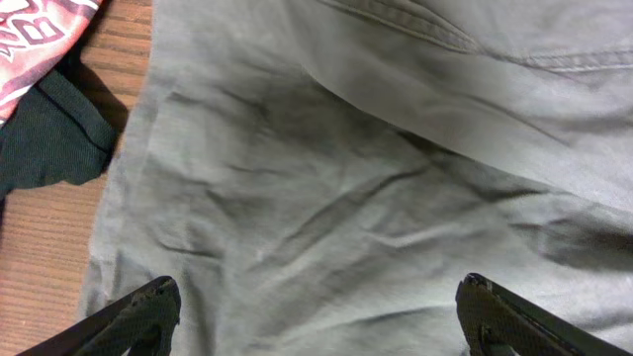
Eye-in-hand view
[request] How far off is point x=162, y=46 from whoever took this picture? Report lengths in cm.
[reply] 18.0 cm.
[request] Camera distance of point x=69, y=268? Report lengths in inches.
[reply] 7.1 in.
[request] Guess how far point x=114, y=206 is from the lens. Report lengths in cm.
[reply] 18.1 cm.
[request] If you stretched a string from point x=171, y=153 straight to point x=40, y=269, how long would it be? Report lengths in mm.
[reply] 101 mm.
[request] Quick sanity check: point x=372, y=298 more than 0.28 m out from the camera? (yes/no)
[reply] No.
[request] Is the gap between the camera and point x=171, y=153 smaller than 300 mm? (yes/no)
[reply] Yes.
